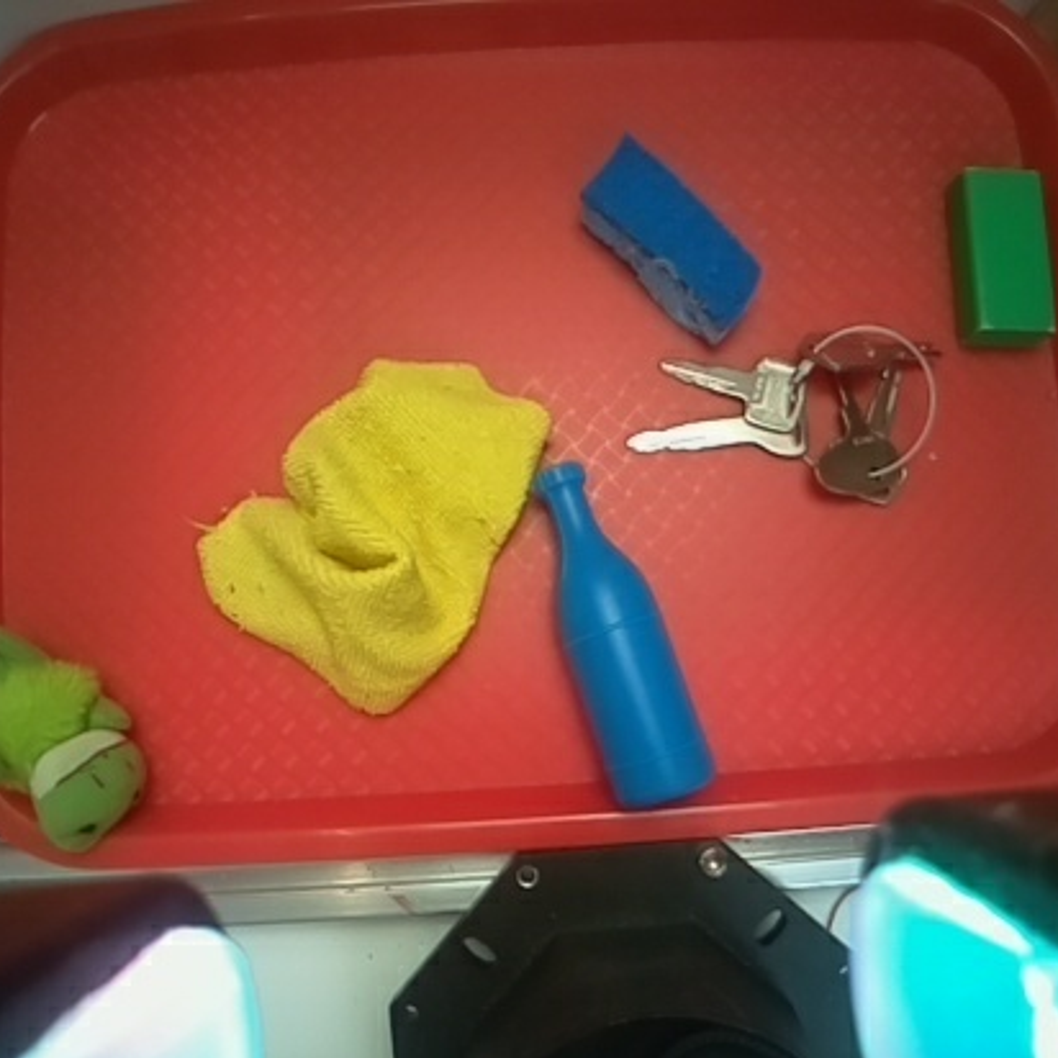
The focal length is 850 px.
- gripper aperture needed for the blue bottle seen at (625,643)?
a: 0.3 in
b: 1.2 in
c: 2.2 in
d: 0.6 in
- b: 1.2 in
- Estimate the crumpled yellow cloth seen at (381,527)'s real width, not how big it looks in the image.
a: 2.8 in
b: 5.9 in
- a: 2.8 in
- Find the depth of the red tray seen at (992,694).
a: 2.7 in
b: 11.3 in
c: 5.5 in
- b: 11.3 in
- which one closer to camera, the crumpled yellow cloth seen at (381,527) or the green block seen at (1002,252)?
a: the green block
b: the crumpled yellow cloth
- b: the crumpled yellow cloth
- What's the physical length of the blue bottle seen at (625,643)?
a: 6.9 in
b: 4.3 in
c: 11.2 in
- b: 4.3 in
